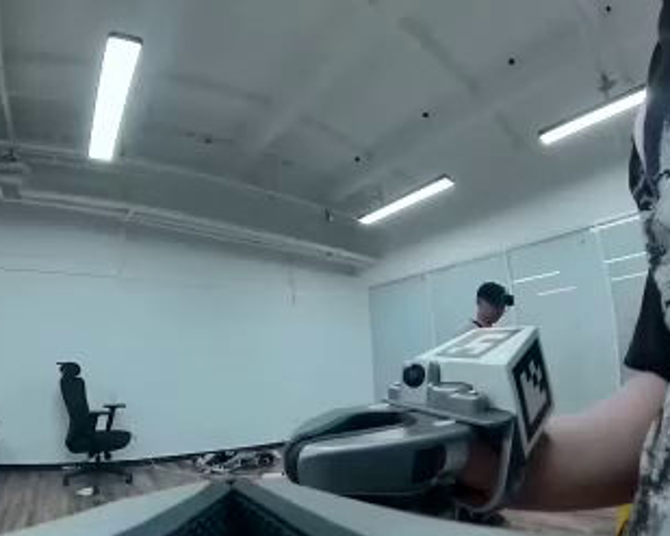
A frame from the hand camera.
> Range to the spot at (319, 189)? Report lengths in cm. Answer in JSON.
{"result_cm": 496.8}
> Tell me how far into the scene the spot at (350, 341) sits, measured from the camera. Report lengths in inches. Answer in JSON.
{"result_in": 210.5}
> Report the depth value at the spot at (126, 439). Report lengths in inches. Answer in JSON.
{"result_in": 92.6}
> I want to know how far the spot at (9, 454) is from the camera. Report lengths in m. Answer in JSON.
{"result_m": 1.766}
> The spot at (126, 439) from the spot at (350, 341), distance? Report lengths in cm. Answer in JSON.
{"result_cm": 370.7}
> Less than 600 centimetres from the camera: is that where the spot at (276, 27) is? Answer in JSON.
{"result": true}
